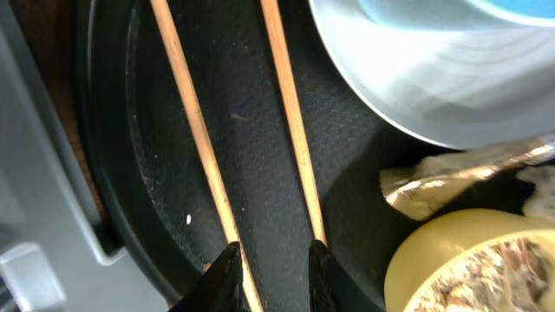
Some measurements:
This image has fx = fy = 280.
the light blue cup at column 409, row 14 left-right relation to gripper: Right
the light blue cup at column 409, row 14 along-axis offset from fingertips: 8.5 centimeters
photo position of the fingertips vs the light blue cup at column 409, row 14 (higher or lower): Lower
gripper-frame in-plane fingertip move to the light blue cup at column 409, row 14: Right: 6.6 centimeters; up: 7.5 centimeters
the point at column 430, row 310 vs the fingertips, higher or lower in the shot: Lower
